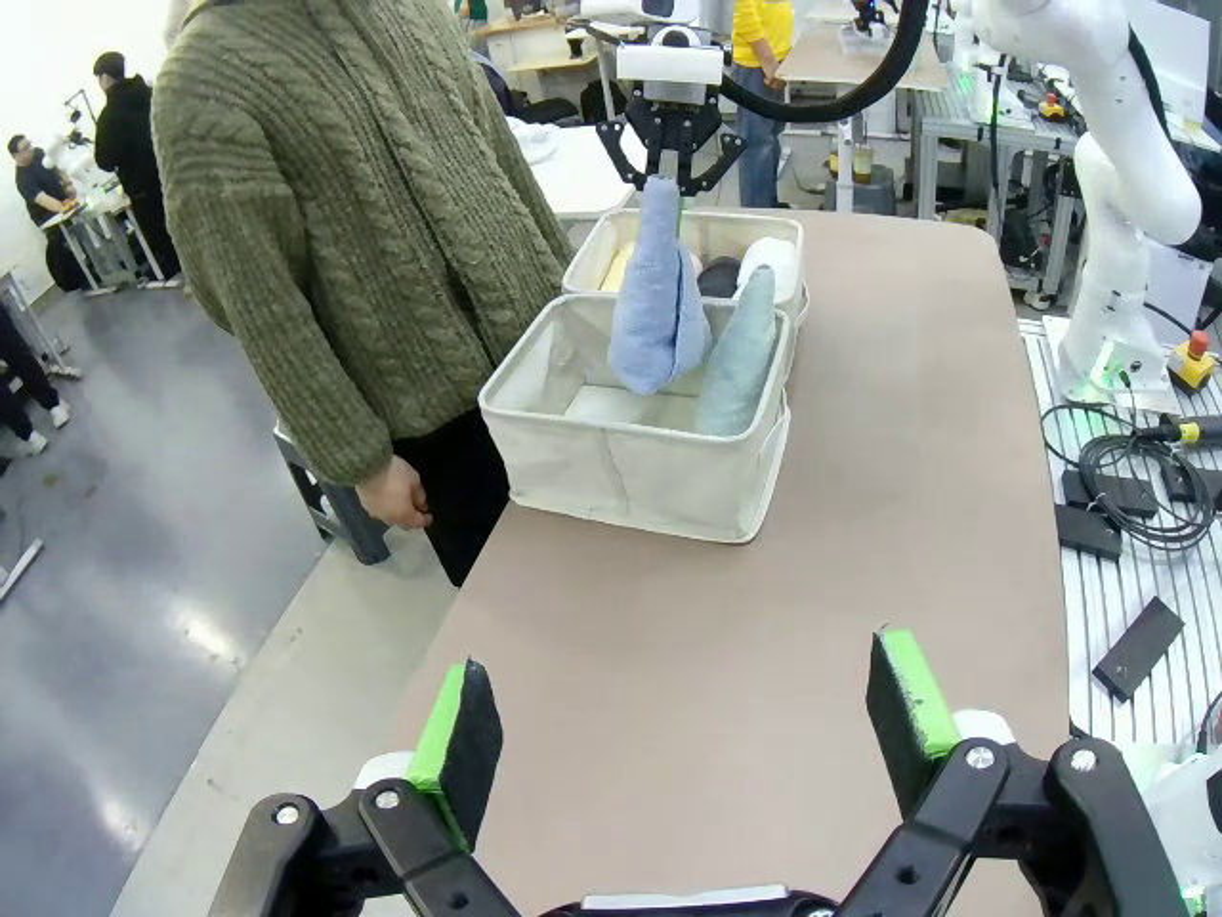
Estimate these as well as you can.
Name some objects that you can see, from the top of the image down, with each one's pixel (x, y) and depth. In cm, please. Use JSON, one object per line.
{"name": "white fabric storage basket", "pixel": [711, 235], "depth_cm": 92.8}
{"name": "dark gray rolled cloth", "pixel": [718, 279], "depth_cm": 89.4}
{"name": "yellow cloth", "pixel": [611, 281], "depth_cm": 93.1}
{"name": "white fabric storage basket", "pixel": [571, 440], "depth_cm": 65.8}
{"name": "black rectangular plastic part", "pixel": [1179, 490], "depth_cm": 76.0}
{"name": "black rectangular plastic part", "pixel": [1135, 497], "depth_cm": 76.6}
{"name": "black rectangular plastic part", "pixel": [1081, 530], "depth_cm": 75.3}
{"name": "black rectangular plastic part", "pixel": [1150, 637], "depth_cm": 62.5}

